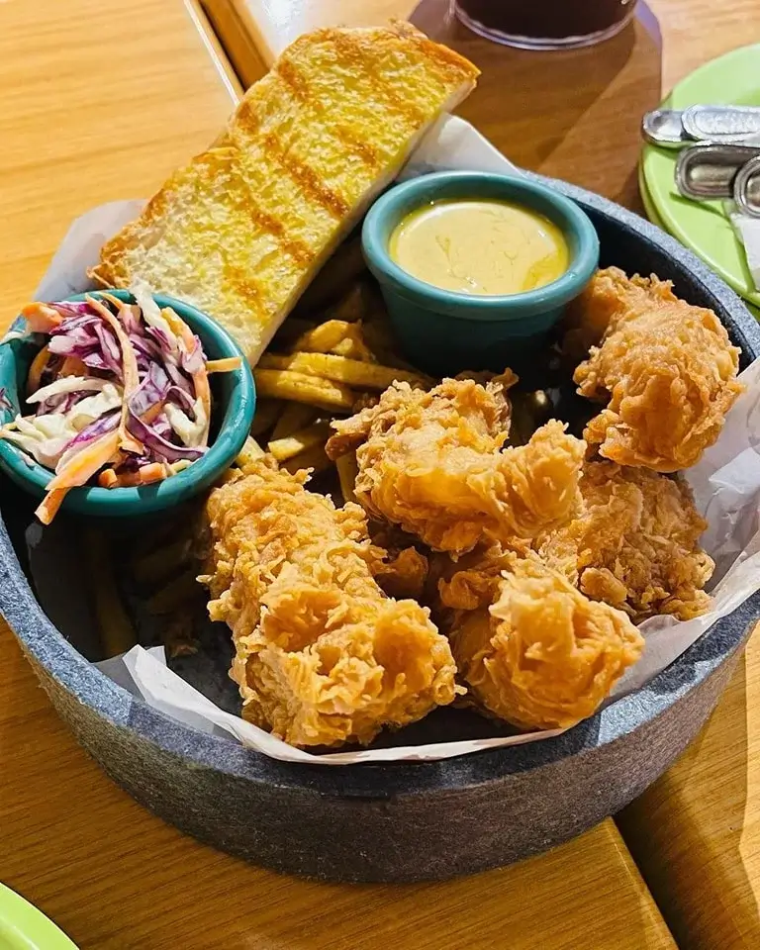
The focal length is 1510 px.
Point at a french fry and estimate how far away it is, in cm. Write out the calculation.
Pixel: (341, 369)
Edges: (260, 359), (428, 381)
Apparent size = √((428 - 260)² + (381 - 359)²) = 169 px
Physical size ≈ 5.8 cm
Distance from the camera = focal length · physical size / apparent size = 1510 · 5.8 / 169 = 51.8 cm
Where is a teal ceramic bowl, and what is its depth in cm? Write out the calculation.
Pixel: (473, 316)
Edges: (386, 298), (598, 248)
Apparent size = √((598 - 386)² + (298 - 248)²) = 218 px
Physical size ≈ 7.6 cm
Distance from the camera = focal length · physical size / apparent size = 1510 · 7.6 / 218 = 52.6 cm
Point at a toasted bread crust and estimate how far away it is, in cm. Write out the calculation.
Pixel: (289, 176)
Edges: (164, 292), (428, 40)
Apparent size = √((428 - 164)² + (292 - 40)²) = 365 px
Physical size ≈ 13.3 cm
Distance from the camera = focal length · physical size / apparent size = 1510 · 13.3 / 365 = 55.0 cm
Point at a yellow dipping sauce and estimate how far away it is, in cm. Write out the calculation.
Pixel: (479, 246)
Edges: (390, 240), (568, 254)
Apparent size = √((568 - 390)² + (254 - 240)²) = 179 px
Physical size ≈ 6.4 cm
Distance from the camera = focal length · physical size / apparent size = 1510 · 6.4 / 179 = 54.0 cm
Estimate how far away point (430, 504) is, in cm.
43.8
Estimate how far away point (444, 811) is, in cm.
41.9
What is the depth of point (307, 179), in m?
0.546
